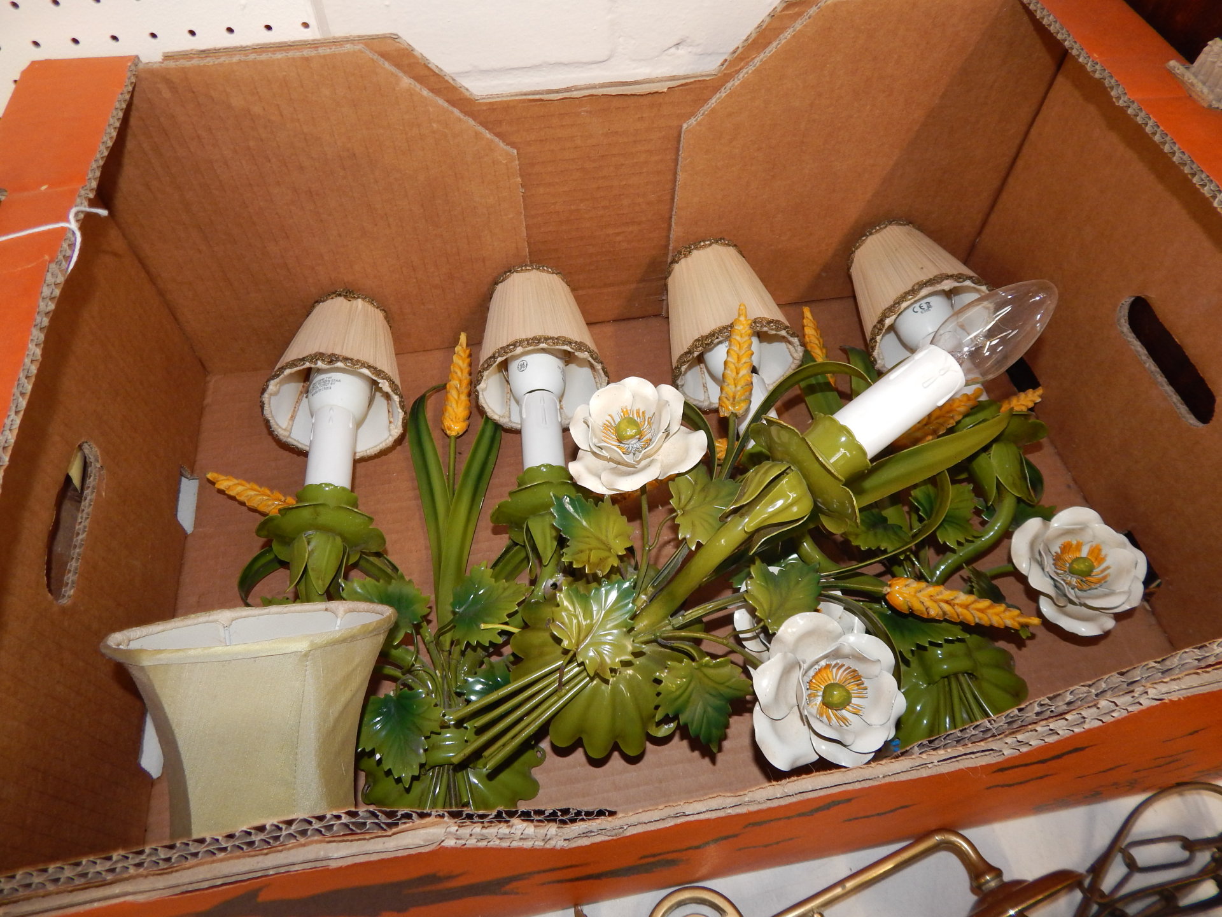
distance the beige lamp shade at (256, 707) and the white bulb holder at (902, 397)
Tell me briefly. Straight line: 12.6 inches.
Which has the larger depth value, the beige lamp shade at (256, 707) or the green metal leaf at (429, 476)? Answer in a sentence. The farther one is the green metal leaf.
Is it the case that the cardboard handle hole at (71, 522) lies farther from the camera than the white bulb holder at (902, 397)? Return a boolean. True
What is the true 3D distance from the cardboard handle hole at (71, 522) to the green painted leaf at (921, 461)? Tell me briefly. Somewhere around 18.2 inches.
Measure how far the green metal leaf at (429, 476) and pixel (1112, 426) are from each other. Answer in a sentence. They're about 16.9 inches apart.
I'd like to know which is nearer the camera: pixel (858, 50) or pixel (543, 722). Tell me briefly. pixel (543, 722)
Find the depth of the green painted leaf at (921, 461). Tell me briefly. 22.1 inches, roughly.
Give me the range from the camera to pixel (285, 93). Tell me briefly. Roughly 25.5 inches from the viewpoint.
